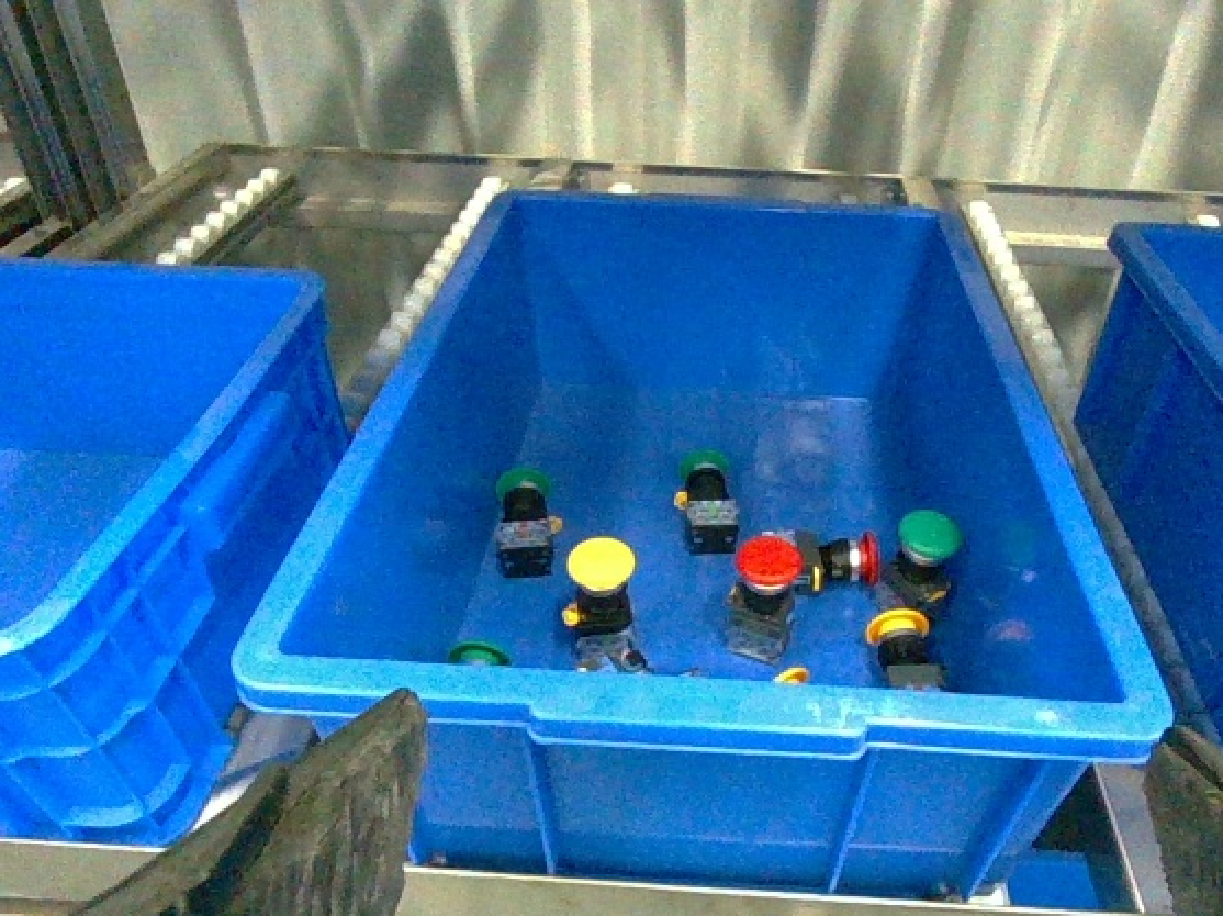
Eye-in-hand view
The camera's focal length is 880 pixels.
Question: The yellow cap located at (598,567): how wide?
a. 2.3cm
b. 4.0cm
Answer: b

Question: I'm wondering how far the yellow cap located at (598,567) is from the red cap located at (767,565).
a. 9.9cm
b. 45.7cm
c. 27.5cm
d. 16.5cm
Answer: a

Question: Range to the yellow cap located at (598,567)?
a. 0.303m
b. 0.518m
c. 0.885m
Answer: b

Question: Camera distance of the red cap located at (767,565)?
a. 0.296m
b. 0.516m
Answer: b

